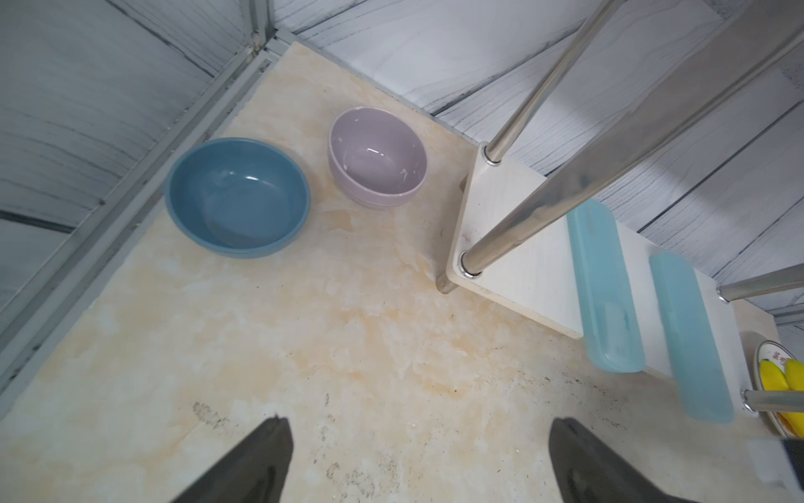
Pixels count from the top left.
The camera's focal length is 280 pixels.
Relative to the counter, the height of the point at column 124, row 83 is 26 mm.
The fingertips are 199 mm off the counter.
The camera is 299 mm above the counter.
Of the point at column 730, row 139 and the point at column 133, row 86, the point at column 730, row 139 is higher.
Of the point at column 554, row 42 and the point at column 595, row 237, the point at column 595, row 237 is lower.
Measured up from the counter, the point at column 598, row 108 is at 117 mm.
